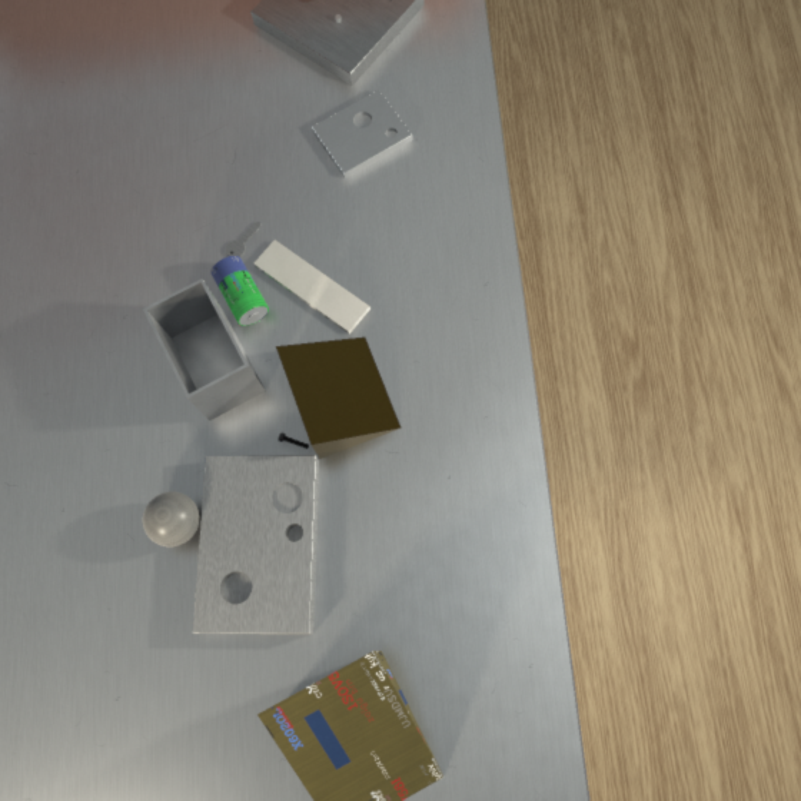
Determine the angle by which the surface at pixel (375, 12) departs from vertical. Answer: about 90°
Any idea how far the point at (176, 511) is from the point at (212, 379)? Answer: about 0.141 metres
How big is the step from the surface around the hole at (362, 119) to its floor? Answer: about 0.006 metres
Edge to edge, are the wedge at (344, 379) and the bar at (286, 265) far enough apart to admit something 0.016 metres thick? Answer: no
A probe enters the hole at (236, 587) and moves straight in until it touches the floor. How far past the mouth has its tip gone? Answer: about 0.012 metres
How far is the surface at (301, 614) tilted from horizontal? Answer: about 0°
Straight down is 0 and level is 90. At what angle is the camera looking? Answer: about 17°
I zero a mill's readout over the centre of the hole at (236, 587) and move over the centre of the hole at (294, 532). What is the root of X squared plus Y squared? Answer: about 0.068 metres
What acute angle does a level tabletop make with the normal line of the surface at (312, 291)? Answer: about 90°
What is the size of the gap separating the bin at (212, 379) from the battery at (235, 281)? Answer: about 0.007 metres
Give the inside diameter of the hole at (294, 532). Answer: about 0.016 metres
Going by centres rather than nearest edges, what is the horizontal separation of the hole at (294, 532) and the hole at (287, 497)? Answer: about 0.032 metres
